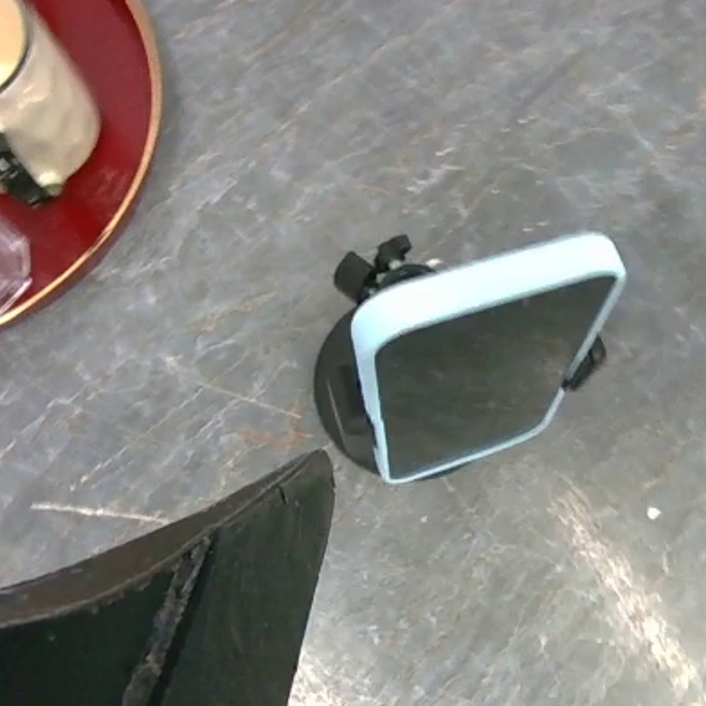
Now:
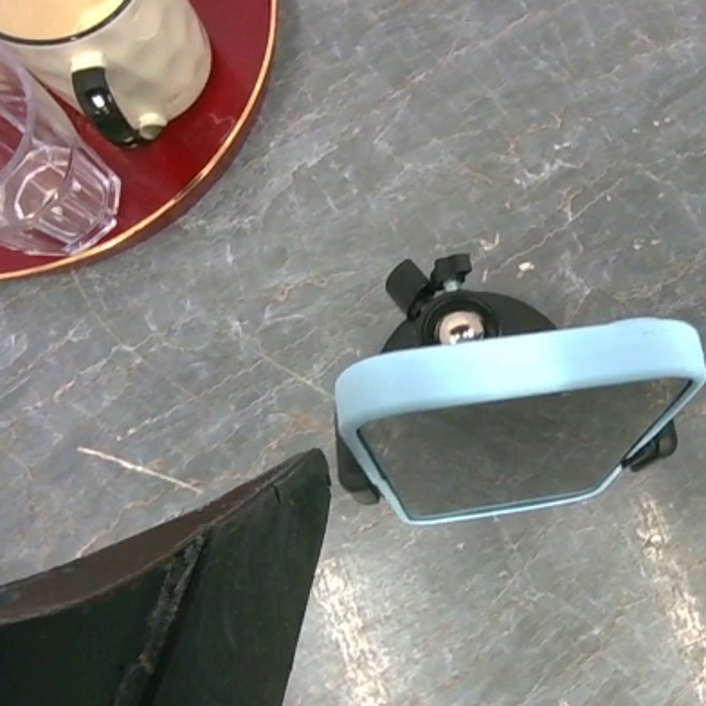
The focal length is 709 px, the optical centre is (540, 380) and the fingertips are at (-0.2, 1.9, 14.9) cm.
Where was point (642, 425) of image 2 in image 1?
[577, 339]
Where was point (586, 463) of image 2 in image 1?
[534, 390]
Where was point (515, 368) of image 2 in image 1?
[486, 283]
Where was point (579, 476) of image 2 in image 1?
[528, 406]
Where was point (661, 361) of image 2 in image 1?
[592, 263]
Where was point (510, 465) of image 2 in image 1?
[476, 398]
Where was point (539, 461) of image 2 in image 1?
[498, 391]
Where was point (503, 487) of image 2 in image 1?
[469, 425]
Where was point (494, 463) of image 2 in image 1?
[463, 396]
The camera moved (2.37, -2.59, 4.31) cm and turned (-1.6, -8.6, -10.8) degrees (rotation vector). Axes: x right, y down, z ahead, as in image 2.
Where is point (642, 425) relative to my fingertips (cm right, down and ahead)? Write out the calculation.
In image 1: (577, 339)
Lens distortion: small
With the camera's turn undone = (577, 339) rotated by (1.6, 8.6, 10.8) degrees = (694, 336)
Disparity in y = 336 - 425 = -89 px
Pixels from centre = 336 - 380 = -44 px
Depth = (focal length × move down - pixels from centre × move ahead) / disparity = (709 × (-2.59) - (-44) × 4.31) / (-89) = (-1836.31 - (-189.64)) / (-89) = -1646.67 / (-89) = 18.5 cm
Right of the camera = (x - centre x) × depth / focal length = (642 - 540) × 18.5 / 709 = 2.7 cm
Down from the camera = (y - centre y) × depth / focal length = (425 - 380) × 18.5 / 709 = 1.2 cm
From the fingertips = (right, down, depth) - fingertips = (2.7, 1.2, 18.5) - (-0.2, 1.9, 14.9) = (2.9, -0.7, 3.6) cm
Is that point where the fingertips would close? no
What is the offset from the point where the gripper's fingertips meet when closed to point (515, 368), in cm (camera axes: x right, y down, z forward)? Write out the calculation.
In image 1: (486, 283)
Lens distortion: small
With the camera's turn undone = (486, 283) rotated by (1.6, 8.6, 10.8) degrees = (613, 264)
Disparity in y = 264 - 368 = -104 px
Pixels from centre = 264 - 380 = -116 px
Depth = (focal length × move down - pixels from centre × move ahead) / disparity = (709 × (-2.59) - (-116) × 4.31) / (-104) = (-1836.31 - (-499.96)) / (-104) = -1336.35 / (-104) = 12.8 cm
Right of the camera = (x - centre x) × depth / focal length = (515 - 540) × 12.8 / 709 = -0.5 cm
Down from the camera = (y - centre y) × depth / focal length = (368 - 380) × 12.8 / 709 = -0.2 cm
From the fingertips = (right, down, depth) - fingertips = (-0.5, -0.2, 12.8) - (-0.2, 1.9, 14.9) = (-0.3, -2.1, -2.1) cm
Is that point where the fingertips would close? no
